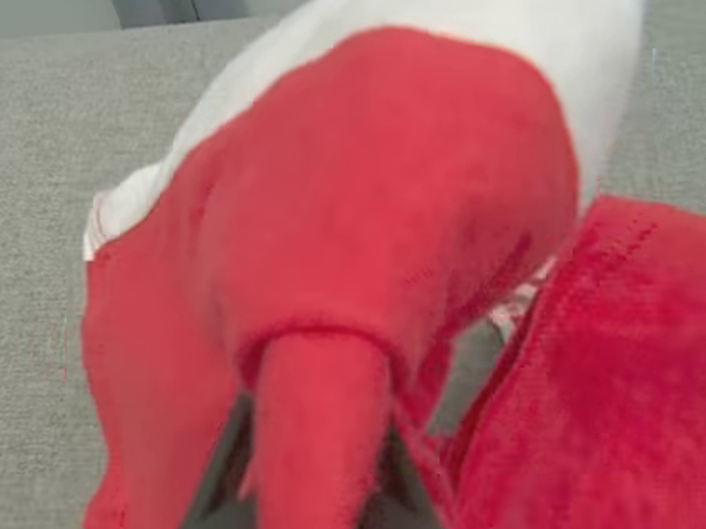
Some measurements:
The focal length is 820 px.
How far is the spot at (498, 451) away from the spot at (673, 118) in cm?
15.9

So how far away from us is the spot at (615, 366) in this picture in cm?
21.3

Please report the distance between the lens and the spot at (178, 80). I need it in cm.
33.3

The spot at (498, 451) — depth in cm?
20.4

Give the depth of the spot at (601, 380) relative to the camera. I need it in cm.
21.3

What is the depth value of the spot at (149, 42) in cm?
35.5

If I'm looking through this camera, how far away is the spot at (513, 356) in cm?
21.5

